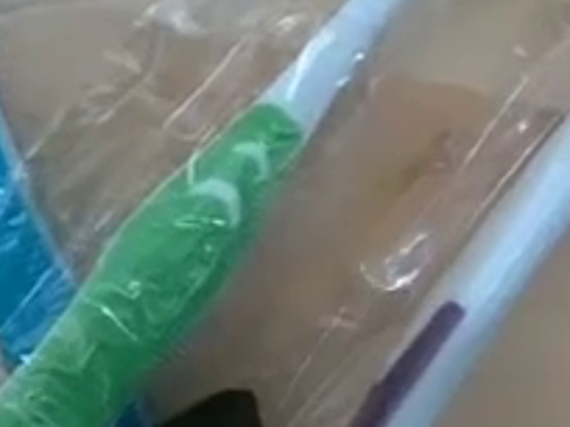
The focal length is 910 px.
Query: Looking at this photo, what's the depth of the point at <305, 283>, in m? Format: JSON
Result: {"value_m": 0.11}
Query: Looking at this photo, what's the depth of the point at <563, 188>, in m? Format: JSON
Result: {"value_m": 0.11}
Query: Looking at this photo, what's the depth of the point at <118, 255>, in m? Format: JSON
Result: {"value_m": 0.09}
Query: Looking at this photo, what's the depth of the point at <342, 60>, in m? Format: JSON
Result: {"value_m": 0.11}
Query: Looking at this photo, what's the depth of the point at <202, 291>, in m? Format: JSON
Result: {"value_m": 0.09}
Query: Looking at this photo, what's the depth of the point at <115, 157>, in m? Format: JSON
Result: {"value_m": 0.10}
